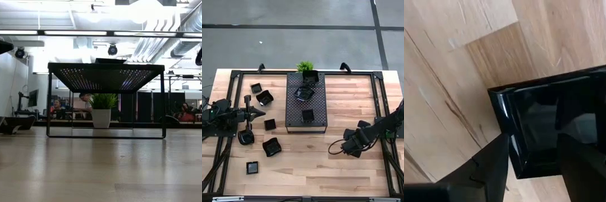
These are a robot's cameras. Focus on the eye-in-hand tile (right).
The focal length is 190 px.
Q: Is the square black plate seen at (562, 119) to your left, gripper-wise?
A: No
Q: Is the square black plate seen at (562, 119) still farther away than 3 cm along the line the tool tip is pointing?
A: No
